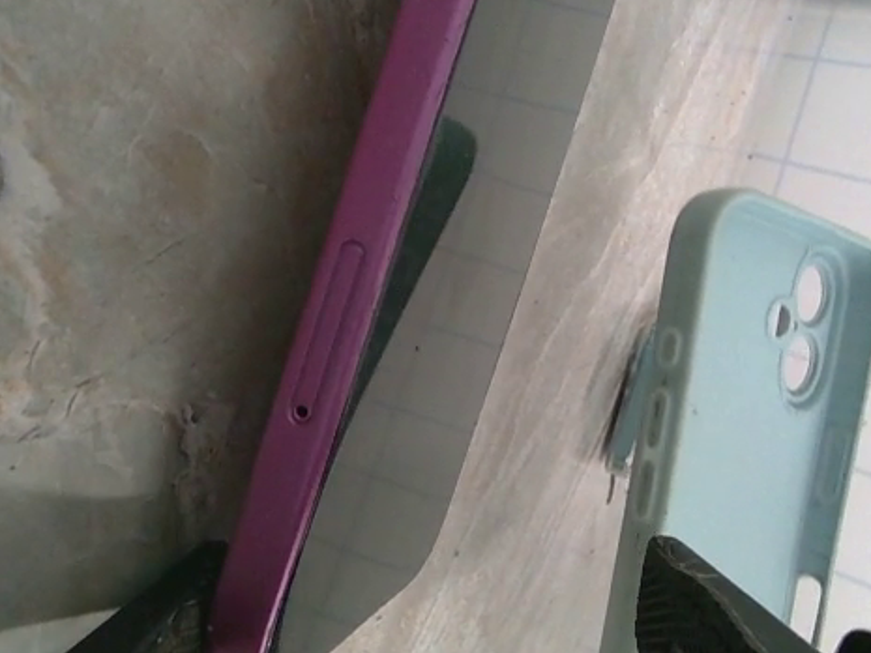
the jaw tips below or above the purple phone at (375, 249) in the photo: below
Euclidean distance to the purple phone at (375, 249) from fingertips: 4.7 cm
